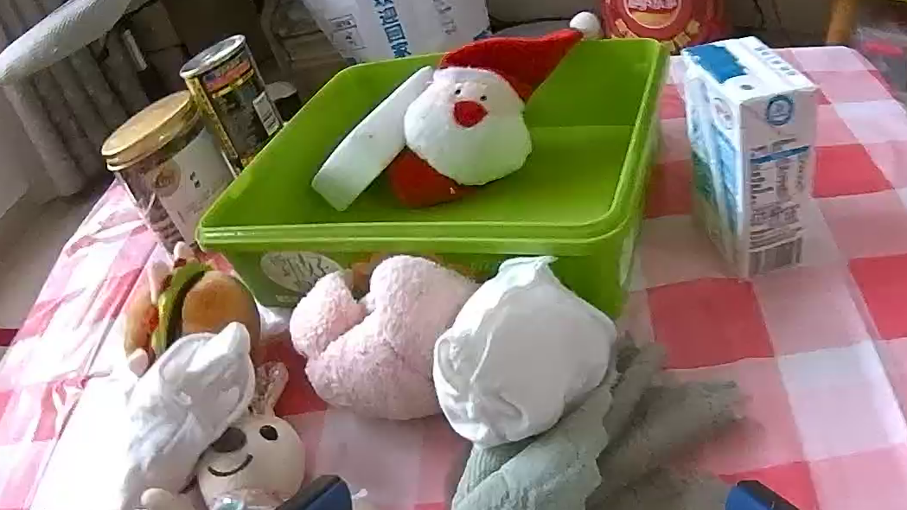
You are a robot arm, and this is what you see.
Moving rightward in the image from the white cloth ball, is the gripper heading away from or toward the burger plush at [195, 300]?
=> away from
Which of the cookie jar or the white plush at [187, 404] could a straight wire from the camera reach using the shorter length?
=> the white plush
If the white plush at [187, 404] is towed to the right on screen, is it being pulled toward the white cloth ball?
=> yes
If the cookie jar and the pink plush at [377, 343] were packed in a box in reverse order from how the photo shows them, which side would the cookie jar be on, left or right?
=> right
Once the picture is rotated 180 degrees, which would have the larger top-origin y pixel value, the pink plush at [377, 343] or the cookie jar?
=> the cookie jar
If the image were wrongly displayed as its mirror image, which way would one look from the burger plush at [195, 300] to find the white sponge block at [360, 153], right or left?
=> left
